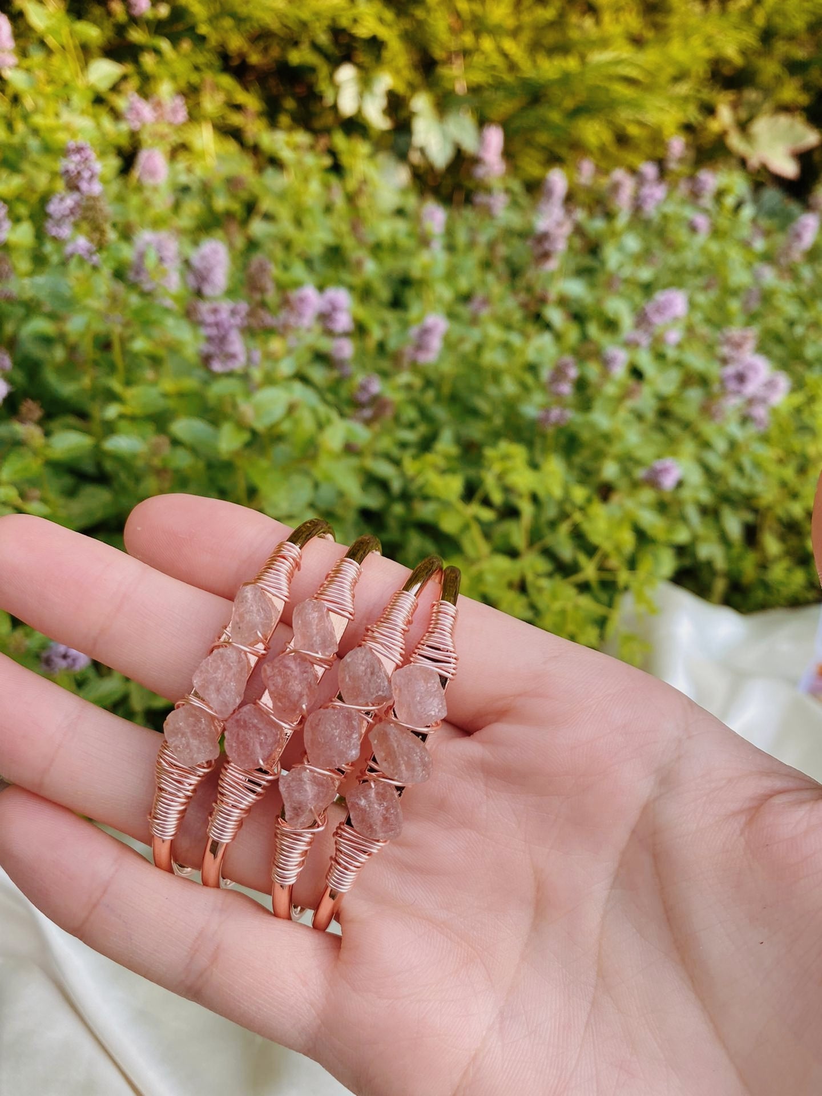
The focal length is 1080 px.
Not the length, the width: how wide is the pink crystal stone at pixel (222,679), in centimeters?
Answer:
~0.8 cm.
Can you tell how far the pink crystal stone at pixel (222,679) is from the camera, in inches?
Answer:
~6.5 in.
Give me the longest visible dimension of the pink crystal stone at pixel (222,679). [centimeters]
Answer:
~1.1 cm.
